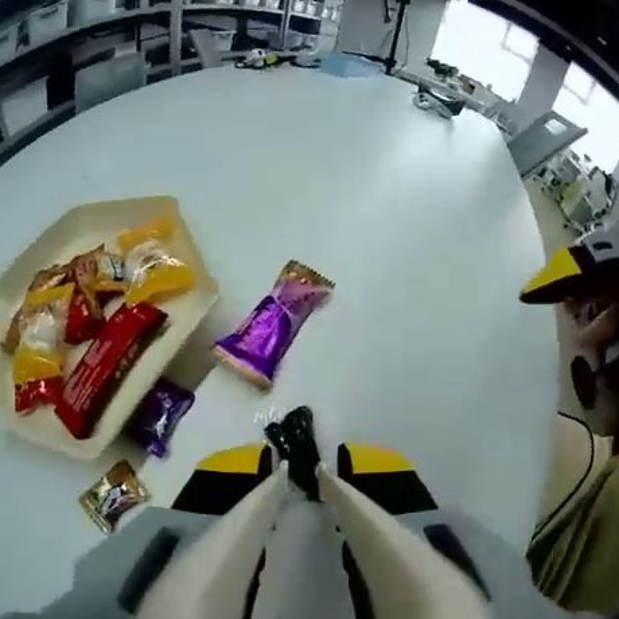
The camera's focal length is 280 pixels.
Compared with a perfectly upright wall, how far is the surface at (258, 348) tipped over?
Around 74 deg.
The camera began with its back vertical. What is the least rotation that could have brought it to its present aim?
Around 55 deg.
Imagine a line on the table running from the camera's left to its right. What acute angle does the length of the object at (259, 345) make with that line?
Around 60 deg.
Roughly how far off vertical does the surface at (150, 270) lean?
Around 77 deg.
